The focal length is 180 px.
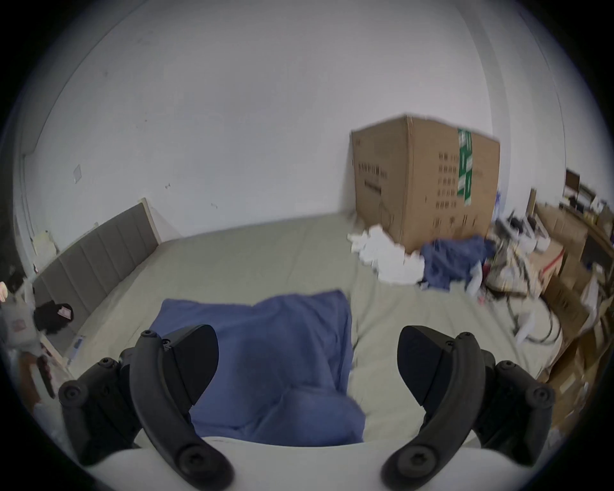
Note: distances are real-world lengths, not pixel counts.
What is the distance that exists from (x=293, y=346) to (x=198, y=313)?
323mm

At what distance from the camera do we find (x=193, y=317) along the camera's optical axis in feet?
1.517

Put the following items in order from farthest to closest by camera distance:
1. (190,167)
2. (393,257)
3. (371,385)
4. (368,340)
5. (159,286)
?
1. (190,167)
2. (159,286)
3. (393,257)
4. (368,340)
5. (371,385)

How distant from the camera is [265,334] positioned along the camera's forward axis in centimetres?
40.5

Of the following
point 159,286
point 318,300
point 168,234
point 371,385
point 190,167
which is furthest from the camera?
point 168,234

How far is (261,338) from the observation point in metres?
0.397

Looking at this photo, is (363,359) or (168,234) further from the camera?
(168,234)

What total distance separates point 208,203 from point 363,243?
100.4cm

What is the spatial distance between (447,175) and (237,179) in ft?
3.548

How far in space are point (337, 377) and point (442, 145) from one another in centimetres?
70.7

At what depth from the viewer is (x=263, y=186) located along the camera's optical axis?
106.6 cm

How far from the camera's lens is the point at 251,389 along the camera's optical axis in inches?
11.18

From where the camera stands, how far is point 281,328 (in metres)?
0.415

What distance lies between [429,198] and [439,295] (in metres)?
0.315

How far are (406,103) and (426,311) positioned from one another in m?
1.213

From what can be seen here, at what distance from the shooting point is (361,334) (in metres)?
0.387

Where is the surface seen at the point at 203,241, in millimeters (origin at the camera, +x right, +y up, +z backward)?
(-635, 27, -1009)

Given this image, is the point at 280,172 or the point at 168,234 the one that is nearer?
the point at 280,172

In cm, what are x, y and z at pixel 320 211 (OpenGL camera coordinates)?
(9.0, 22.4, -116.6)

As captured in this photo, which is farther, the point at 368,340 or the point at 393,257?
the point at 393,257

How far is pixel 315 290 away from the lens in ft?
1.785

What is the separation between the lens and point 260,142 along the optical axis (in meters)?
0.936

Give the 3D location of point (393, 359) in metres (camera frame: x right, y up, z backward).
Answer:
(0.188, -0.244, -0.314)
